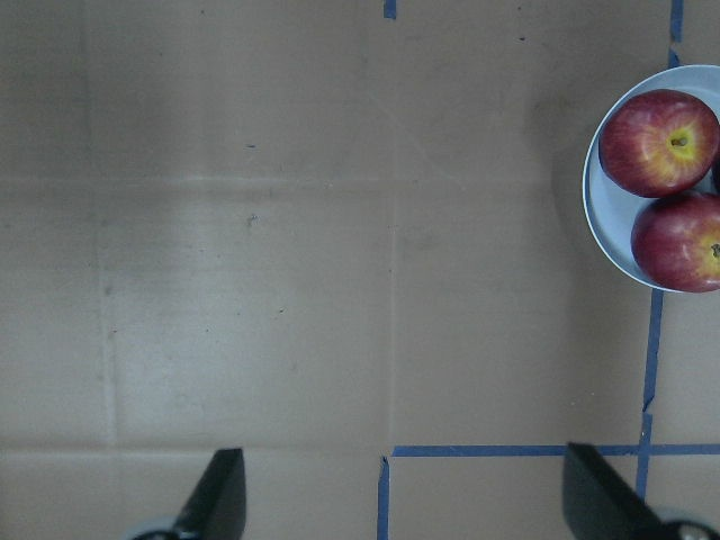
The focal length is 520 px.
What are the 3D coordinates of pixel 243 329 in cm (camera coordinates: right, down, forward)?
(-10.8, 5.5, 45.6)

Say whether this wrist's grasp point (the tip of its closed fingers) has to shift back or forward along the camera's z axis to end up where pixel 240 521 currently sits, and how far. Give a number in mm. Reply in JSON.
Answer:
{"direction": "back", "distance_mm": 20}

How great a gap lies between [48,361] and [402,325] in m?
0.313

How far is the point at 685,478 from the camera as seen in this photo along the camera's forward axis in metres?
0.483

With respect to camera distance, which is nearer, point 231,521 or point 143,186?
point 231,521

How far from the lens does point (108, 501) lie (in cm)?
47.5

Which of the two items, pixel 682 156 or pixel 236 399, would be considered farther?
pixel 236 399

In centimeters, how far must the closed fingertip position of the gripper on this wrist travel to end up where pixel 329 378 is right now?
31.0

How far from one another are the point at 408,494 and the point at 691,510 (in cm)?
26.9

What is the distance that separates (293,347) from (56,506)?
26.7 centimetres

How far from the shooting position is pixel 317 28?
0.425 meters

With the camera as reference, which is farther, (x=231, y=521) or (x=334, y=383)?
(x=334, y=383)

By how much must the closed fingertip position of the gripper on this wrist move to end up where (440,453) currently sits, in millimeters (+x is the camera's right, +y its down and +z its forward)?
(56, 111, 315)

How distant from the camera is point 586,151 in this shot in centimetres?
44.1

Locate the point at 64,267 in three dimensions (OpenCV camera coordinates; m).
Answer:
(-0.260, 0.001, 0.446)

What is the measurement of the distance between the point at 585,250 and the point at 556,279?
0.117 ft

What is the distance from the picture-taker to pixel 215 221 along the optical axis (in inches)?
17.45

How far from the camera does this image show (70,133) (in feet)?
1.414

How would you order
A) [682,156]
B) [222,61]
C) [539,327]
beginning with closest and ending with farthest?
[682,156], [222,61], [539,327]

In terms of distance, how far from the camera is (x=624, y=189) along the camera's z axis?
41.3cm

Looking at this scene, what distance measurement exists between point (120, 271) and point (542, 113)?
38.4 centimetres

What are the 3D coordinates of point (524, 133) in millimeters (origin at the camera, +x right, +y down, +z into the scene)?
(133, -112, 439)

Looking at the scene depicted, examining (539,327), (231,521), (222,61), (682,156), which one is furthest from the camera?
(539,327)

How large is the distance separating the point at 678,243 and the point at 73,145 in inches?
19.26

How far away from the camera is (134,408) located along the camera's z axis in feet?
1.521

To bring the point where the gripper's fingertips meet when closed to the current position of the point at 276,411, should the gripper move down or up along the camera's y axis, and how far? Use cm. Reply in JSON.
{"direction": "down", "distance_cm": 7.0}

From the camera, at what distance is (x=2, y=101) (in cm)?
42.7
